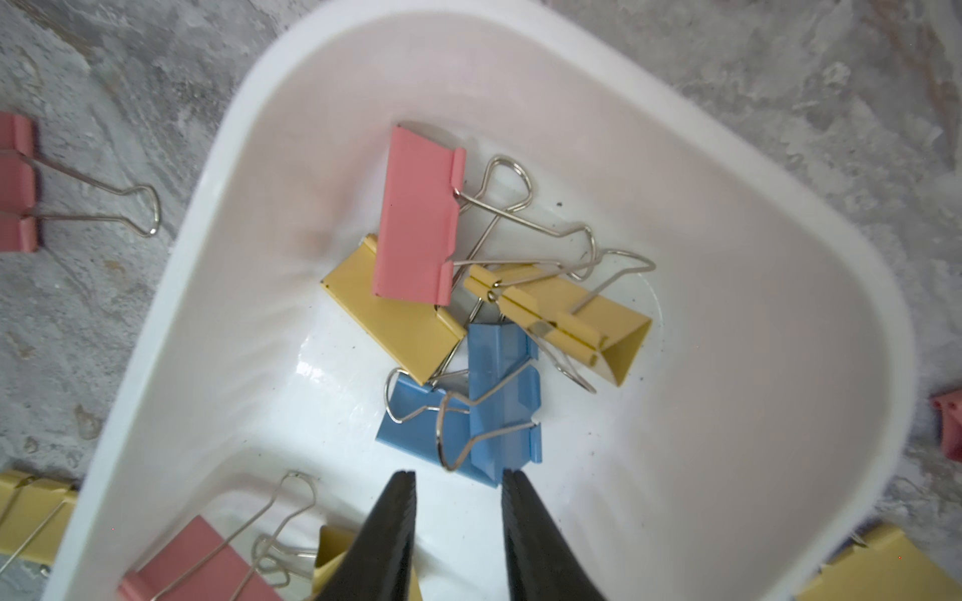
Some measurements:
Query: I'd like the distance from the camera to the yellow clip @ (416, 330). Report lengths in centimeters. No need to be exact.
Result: Depth: 12 centimeters.
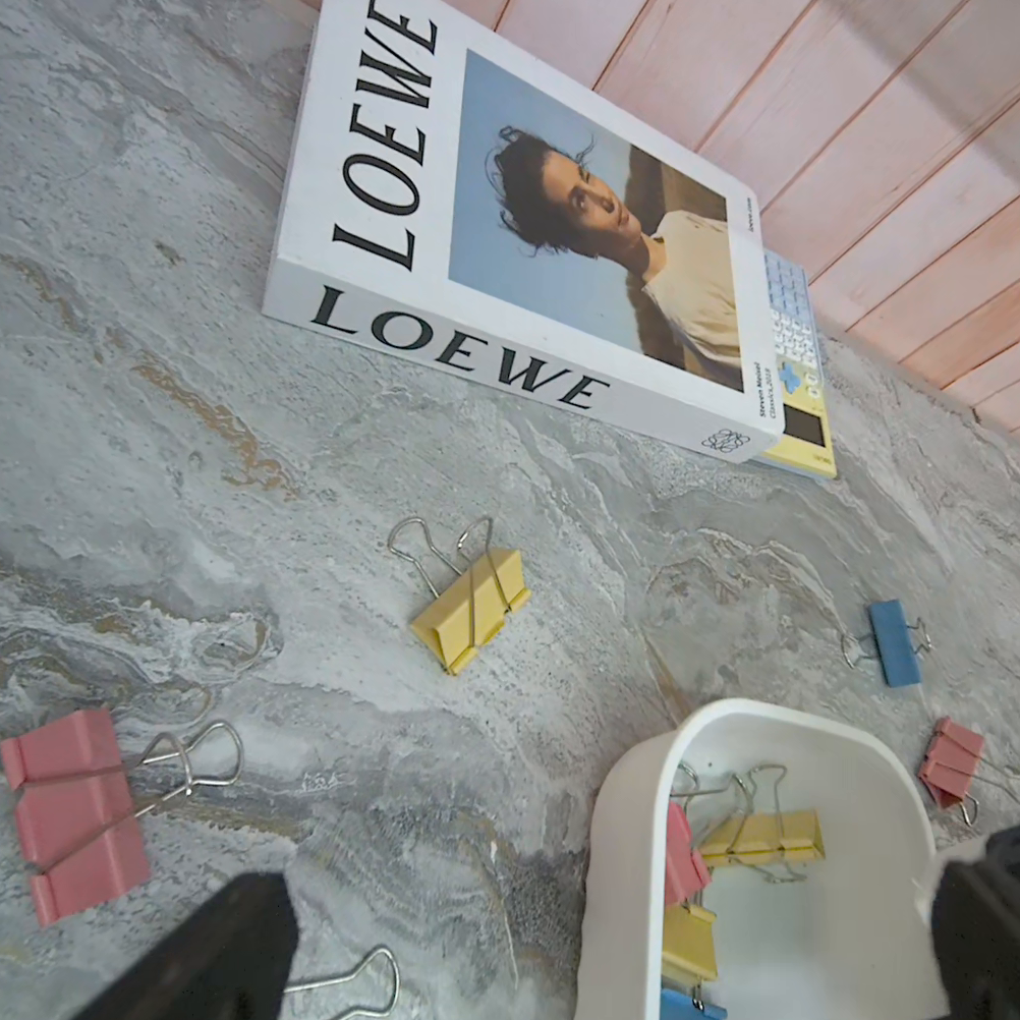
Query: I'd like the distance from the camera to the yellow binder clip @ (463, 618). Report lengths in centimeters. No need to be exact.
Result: Depth: 28 centimeters.
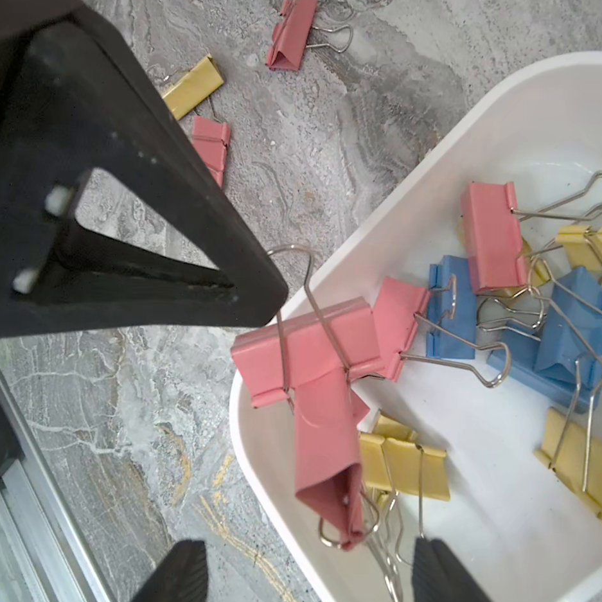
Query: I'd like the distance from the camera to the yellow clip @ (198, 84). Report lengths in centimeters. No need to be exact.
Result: Depth: 33 centimeters.
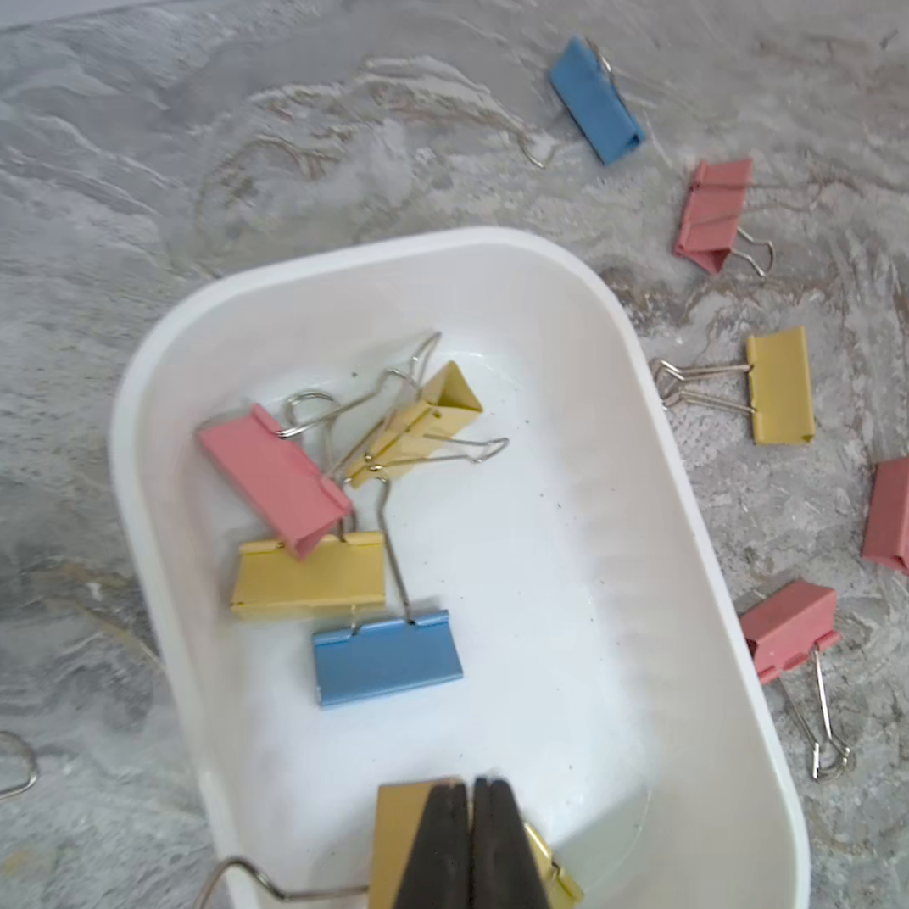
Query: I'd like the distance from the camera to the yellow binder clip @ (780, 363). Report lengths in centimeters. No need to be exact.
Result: Depth: 27 centimeters.
